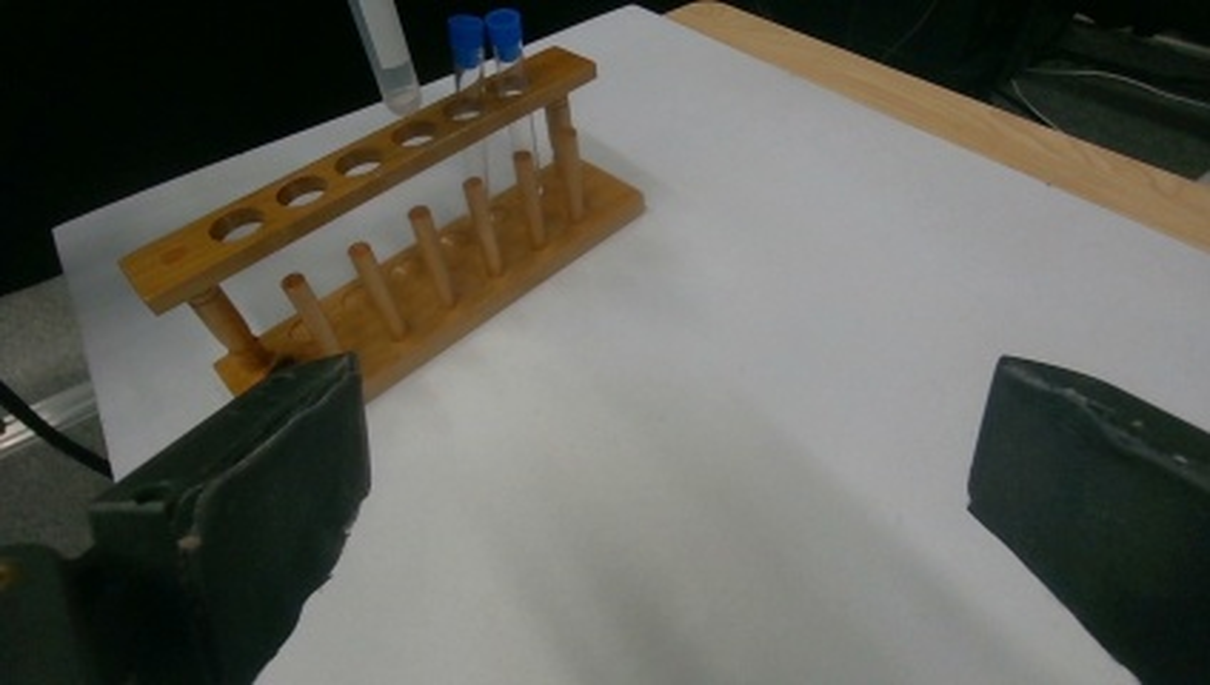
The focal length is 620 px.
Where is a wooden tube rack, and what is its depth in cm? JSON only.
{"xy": [420, 292], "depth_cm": 32.7}
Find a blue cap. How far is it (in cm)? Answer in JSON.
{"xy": [509, 47], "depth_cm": 29.5}
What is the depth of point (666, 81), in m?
0.489
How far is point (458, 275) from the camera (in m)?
0.335
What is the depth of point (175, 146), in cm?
81.0
